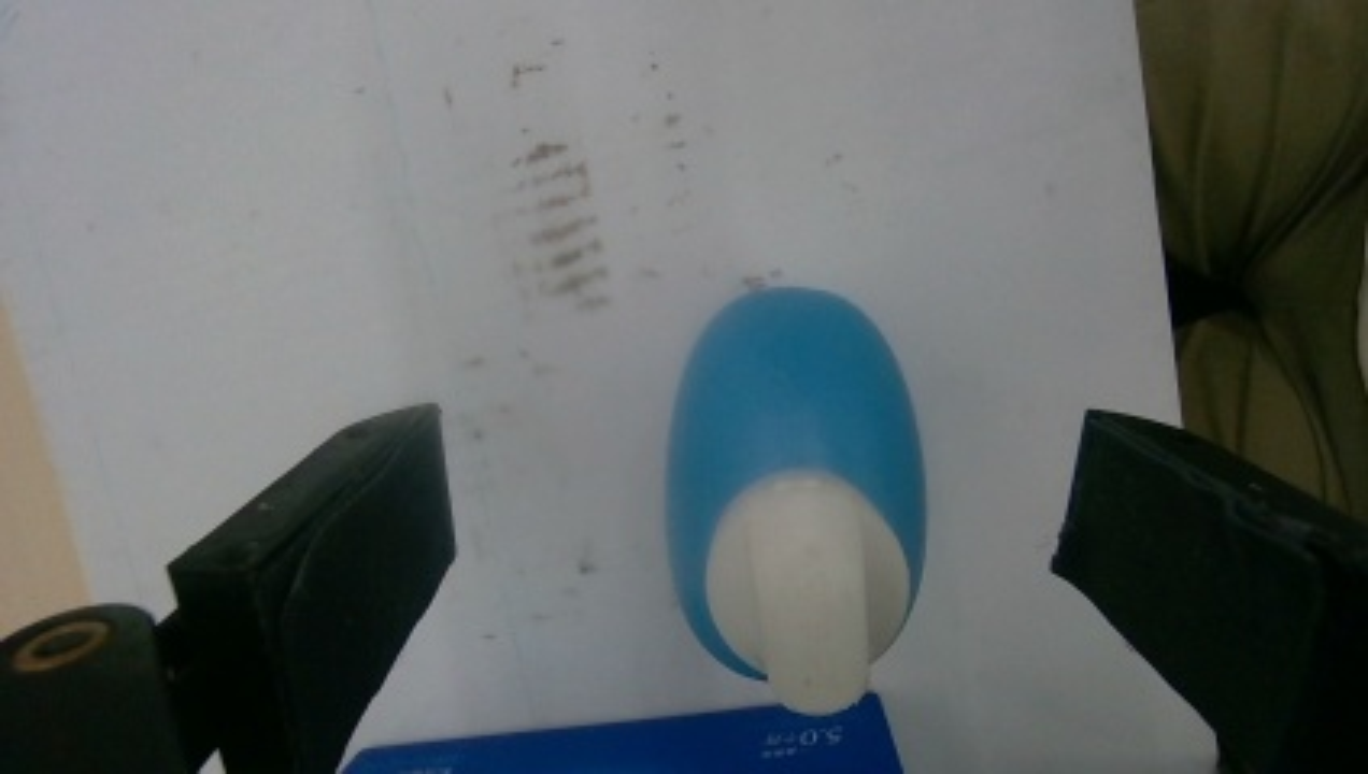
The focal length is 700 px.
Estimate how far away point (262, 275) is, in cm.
30.8
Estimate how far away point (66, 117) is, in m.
0.307
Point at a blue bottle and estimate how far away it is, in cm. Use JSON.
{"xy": [795, 507], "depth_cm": 11.1}
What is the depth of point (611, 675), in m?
0.316
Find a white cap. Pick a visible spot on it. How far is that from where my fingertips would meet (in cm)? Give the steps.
Where the fingertips would meet: pixel (748, 427), depth ≈ 11.2 cm
White cap: pixel (811, 575), depth ≈ 10.3 cm
Forward = object depth - fingertip depth = 10.3 - 11.2 = -0.9 cm
Right of the fingertips ≈ 0.9 cm
Down from the fingertips ≈ 2.1 cm
Distance = sqrt(forward^2 + right^2 + down^2) = sqrt((-0.9)^2 + 0.9^2 + 2.1^2) = 2.5 cm
